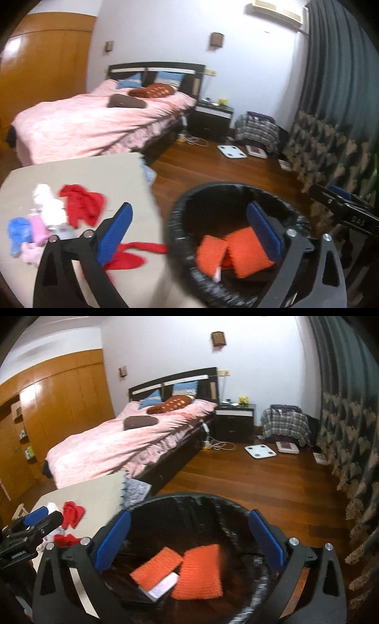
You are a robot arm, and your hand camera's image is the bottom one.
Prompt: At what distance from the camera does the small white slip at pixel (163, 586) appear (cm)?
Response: 26.7cm.

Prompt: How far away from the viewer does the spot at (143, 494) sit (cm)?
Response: 60.9cm.

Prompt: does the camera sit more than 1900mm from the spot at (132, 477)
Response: No.

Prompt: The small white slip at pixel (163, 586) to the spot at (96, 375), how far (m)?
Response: 4.078m.

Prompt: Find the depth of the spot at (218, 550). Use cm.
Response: 29.9cm.

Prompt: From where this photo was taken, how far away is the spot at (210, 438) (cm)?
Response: 184.1cm.

